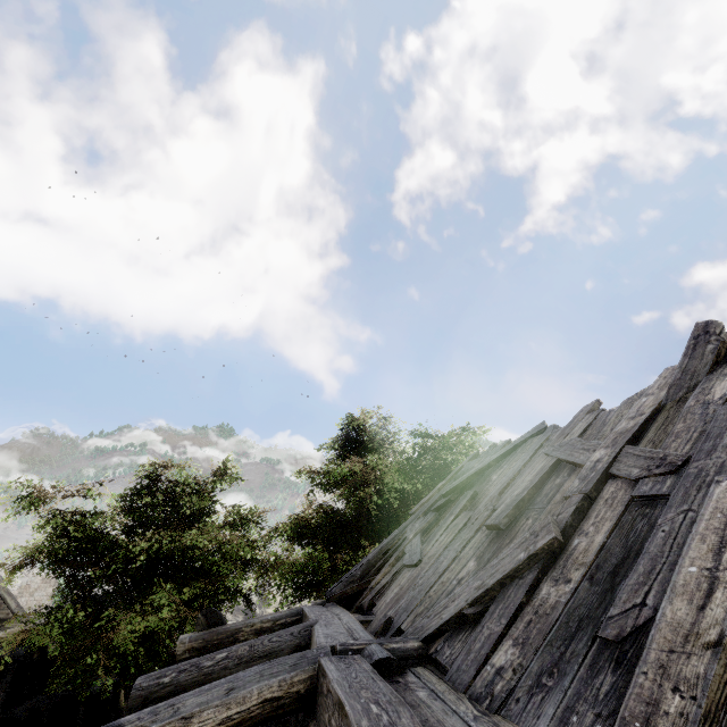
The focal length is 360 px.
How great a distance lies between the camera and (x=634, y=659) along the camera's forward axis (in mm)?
1991

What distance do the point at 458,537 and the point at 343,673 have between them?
2.92 metres

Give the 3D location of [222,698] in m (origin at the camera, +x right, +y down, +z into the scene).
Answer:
(-1.23, 2.92, 3.17)

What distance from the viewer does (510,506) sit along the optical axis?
184 inches

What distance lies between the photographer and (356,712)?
7.31 ft

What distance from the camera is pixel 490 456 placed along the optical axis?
8086 mm

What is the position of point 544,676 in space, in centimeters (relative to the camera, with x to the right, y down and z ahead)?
(116, 201, 233)

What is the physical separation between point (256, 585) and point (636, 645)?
36.6 feet

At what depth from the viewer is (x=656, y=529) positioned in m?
2.61

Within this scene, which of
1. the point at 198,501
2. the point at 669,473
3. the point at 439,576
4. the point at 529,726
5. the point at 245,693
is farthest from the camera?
the point at 198,501

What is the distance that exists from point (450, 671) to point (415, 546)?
3463mm

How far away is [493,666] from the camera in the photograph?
2715 millimetres

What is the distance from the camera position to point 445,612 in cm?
371

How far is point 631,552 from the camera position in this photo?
265 centimetres

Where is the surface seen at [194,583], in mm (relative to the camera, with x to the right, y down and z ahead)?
(-5377, 7006, 11586)

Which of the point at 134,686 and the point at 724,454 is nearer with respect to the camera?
the point at 724,454

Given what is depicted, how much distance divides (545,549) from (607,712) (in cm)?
141

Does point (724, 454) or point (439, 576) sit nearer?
point (724, 454)

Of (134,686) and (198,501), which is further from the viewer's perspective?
(198,501)

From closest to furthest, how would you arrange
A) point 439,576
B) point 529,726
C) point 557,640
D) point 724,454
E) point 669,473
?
1. point 529,726
2. point 557,640
3. point 724,454
4. point 669,473
5. point 439,576

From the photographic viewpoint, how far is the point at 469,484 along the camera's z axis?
7.53m

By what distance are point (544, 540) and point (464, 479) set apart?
4294mm

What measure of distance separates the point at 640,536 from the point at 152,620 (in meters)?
13.1
